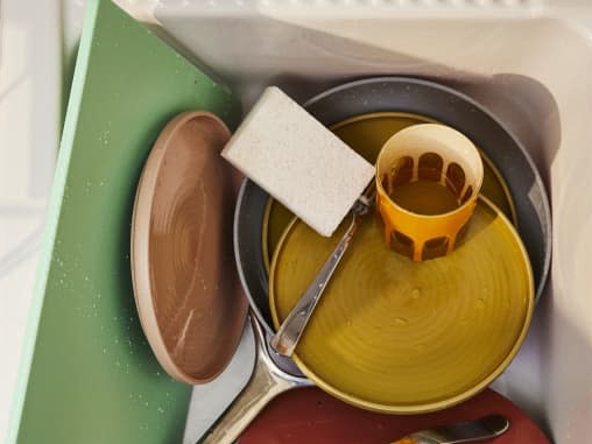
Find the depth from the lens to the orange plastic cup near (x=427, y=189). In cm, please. roughly 109.9cm
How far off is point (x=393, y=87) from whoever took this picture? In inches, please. roughly 43.9in
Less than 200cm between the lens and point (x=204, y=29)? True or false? true
